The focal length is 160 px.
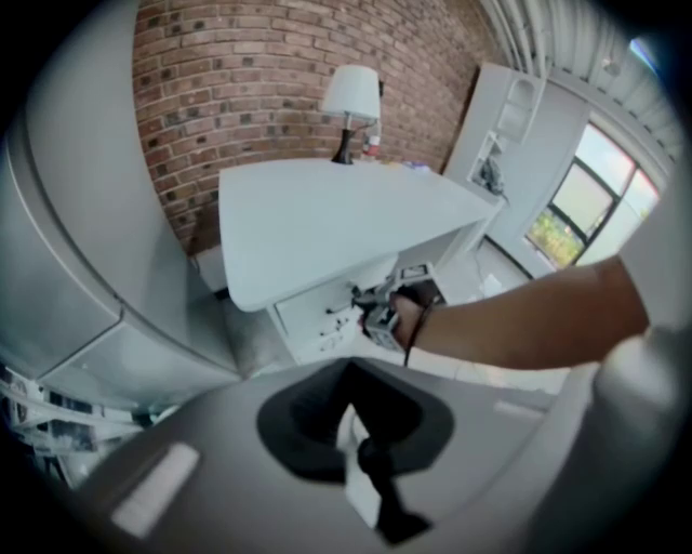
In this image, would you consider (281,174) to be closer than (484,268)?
Yes

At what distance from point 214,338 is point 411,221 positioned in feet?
2.826

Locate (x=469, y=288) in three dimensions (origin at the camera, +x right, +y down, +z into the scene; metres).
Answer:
(1.141, 0.099, 1.307)

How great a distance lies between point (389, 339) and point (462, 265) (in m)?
1.719

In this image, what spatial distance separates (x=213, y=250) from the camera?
0.695 meters

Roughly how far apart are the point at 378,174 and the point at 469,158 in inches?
50.95

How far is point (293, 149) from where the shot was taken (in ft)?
2.019

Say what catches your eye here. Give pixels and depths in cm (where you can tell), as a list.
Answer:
- brick wall (238,87)
- lamp (354,97)
- drawer (307,317): 34.5 cm

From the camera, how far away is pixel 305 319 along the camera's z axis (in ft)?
1.131

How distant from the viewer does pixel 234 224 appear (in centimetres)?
22.9

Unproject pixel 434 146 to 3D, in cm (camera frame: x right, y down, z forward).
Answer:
(73.2, -110.7, 105.5)

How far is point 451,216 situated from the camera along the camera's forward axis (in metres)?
0.403

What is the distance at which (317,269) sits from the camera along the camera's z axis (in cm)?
19.8

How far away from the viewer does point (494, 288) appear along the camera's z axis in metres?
1.374

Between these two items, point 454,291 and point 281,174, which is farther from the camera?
point 454,291

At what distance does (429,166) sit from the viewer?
1.208 m

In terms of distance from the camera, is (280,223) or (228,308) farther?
(228,308)

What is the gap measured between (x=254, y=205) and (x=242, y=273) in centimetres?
18.0
